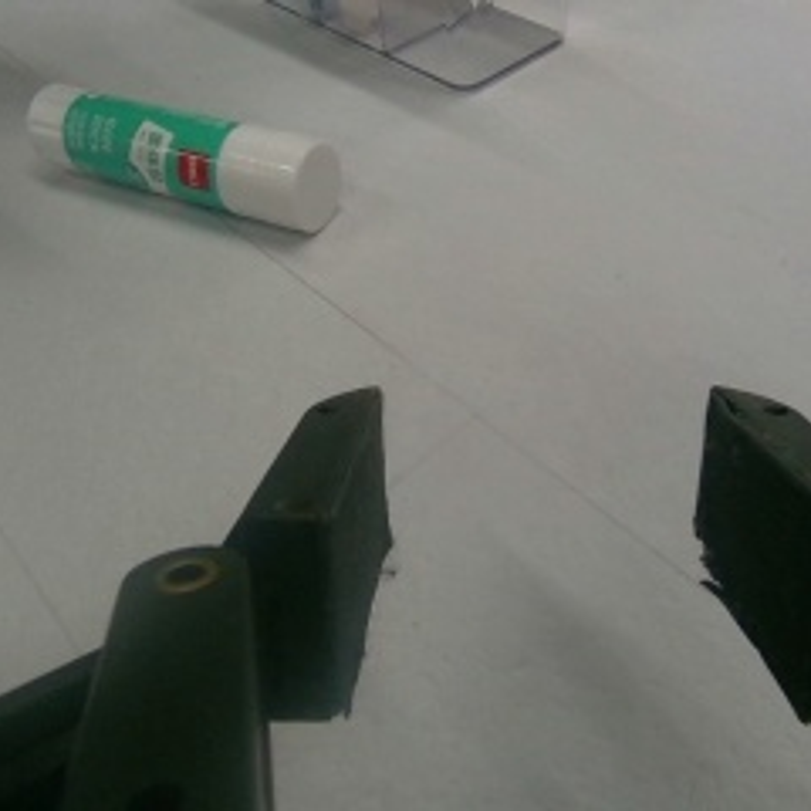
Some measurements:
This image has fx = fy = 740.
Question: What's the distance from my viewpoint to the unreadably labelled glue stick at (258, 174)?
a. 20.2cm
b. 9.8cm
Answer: a

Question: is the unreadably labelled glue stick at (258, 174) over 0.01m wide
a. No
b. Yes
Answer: b

